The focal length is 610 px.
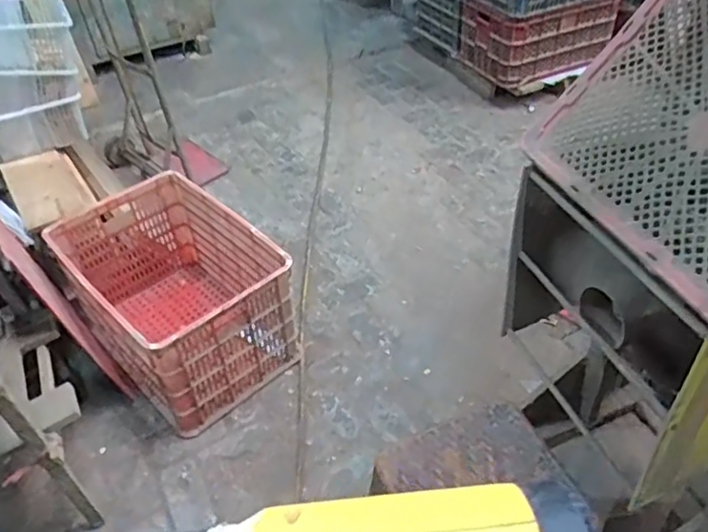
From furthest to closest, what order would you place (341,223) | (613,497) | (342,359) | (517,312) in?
(341,223) → (342,359) → (613,497) → (517,312)

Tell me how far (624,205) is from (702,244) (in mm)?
119

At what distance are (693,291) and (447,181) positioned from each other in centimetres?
186.0

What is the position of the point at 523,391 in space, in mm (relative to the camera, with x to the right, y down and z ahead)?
(479, 353, 1723)

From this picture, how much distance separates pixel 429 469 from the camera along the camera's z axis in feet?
3.446

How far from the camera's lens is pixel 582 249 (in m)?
1.006

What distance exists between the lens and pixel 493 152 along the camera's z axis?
8.966 feet

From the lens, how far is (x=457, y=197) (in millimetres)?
2421

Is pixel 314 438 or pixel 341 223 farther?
pixel 341 223

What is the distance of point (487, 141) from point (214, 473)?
189.3cm

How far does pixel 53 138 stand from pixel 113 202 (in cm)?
41.4

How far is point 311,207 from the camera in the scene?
7.886 feet

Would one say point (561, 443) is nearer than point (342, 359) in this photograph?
Yes

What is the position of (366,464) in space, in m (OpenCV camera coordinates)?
(0.033, 0.516, 1.592)

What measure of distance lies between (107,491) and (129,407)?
27.9 cm

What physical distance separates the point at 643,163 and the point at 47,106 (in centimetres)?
182.0

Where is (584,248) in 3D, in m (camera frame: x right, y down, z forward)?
(0.381, -0.028, 1.004)

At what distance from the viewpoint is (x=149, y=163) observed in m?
2.632

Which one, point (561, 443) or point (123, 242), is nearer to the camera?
point (561, 443)

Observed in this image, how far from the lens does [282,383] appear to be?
1811 millimetres

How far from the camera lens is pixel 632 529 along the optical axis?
1408 mm

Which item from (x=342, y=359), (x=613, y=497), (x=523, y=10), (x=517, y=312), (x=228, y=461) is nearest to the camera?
(x=517, y=312)

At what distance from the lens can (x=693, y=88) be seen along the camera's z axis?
851mm
